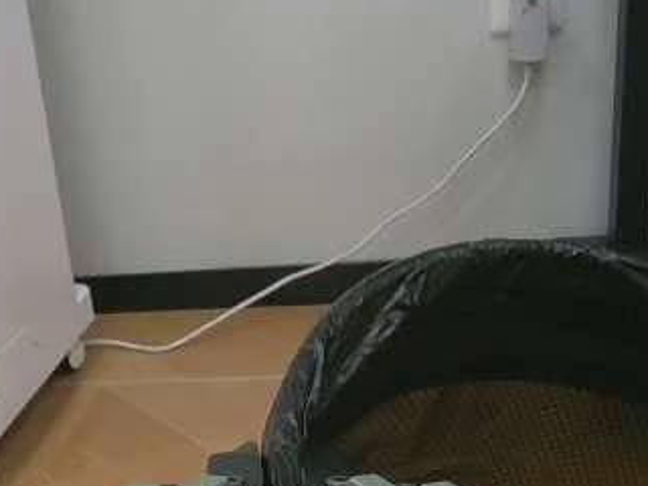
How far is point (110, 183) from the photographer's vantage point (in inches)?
43.58

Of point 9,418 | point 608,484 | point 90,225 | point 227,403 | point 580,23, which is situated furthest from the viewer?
point 90,225

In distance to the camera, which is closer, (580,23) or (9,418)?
(9,418)

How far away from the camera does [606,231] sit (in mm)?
1098

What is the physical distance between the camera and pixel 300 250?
3.694 feet

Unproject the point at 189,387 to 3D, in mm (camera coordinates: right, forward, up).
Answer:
(-157, 910, -169)

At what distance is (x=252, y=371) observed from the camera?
3.095 feet

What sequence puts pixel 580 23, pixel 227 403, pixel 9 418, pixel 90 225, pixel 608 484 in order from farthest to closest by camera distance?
1. pixel 90 225
2. pixel 580 23
3. pixel 227 403
4. pixel 9 418
5. pixel 608 484

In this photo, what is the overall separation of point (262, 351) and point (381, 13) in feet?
1.483

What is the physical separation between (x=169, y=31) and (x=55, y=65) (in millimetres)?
164

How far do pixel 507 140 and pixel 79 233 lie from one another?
0.602 metres

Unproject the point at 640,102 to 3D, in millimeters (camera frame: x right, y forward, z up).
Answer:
(349, 937, 155)

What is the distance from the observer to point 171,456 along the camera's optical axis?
0.768 meters

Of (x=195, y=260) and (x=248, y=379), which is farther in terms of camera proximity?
(x=195, y=260)

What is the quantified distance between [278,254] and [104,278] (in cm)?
26.1

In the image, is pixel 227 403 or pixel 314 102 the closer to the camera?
pixel 227 403

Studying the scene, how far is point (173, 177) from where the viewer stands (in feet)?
3.613

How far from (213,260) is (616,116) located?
54.8 centimetres

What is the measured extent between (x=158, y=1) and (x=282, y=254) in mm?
377

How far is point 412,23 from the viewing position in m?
1.034

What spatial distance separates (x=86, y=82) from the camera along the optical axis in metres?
1.065

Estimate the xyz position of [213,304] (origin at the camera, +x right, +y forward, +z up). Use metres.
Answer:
(-0.161, 1.141, -0.090)

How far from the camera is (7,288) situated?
73.2 centimetres
